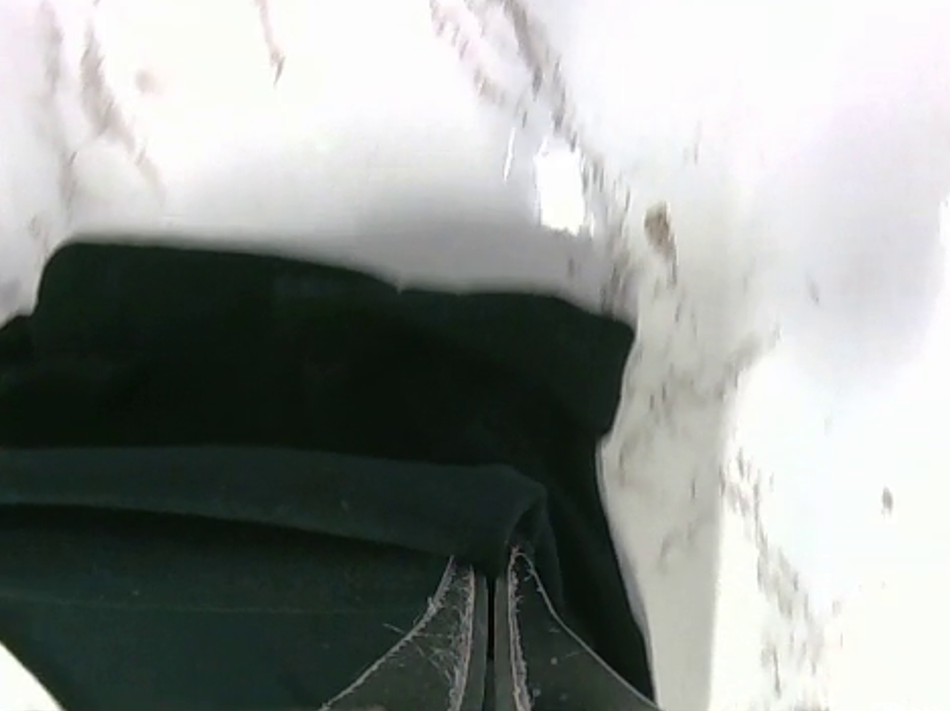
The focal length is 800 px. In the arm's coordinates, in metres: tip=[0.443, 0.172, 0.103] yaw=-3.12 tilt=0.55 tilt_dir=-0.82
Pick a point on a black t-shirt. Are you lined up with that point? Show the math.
Black t-shirt: at (266, 503)
Going straight down, the gripper lands at: (622, 396)
Offset right in the picture ≈ -0.064 m
Offset up in the picture ≈ -0.007 m
Picture right, in the arm's axes = (cos(yaw), sin(yaw)) = (cos(-3.12), sin(-3.12)) = (-1.000, -0.022)
Picture up, in the arm's axes = (-sin(yaw), cos(yaw)) = (0.022, -1.000)
Move = offset right × picture right + offset up × picture up = -0.064 × (-1.000, -0.022) + (-0.007) × (0.022, -1.000) = (0.064, 0.008) m
Target = tip + move = (0.443, 0.172) + (0.064, 0.008) = (0.507, 0.180) m
Distance to move = √(0.064² + 0.008²) = 0.064 m
Lined up (within 0.02 m)? 0.064 ≥ 0.02, so no
